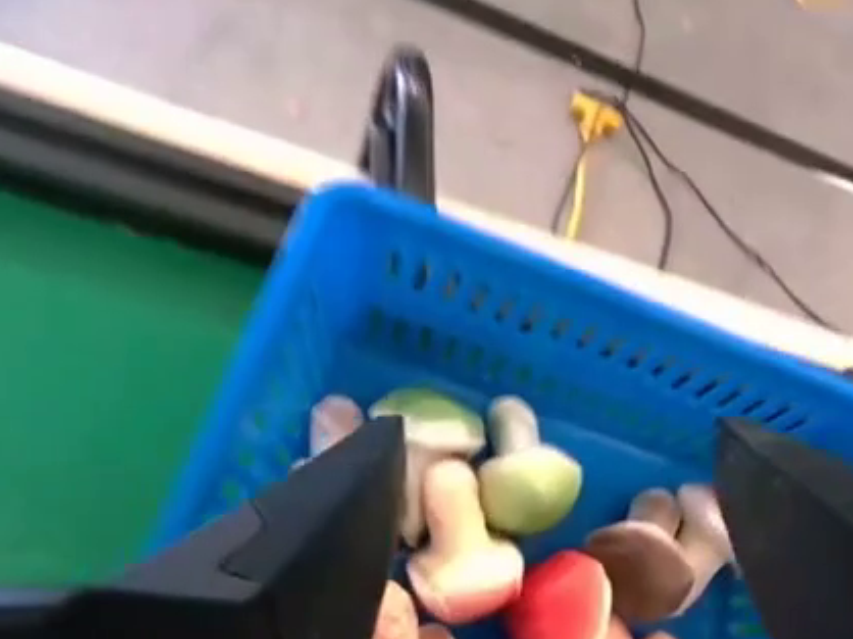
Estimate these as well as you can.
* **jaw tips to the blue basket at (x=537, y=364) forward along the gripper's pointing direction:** 6.6 centimetres.
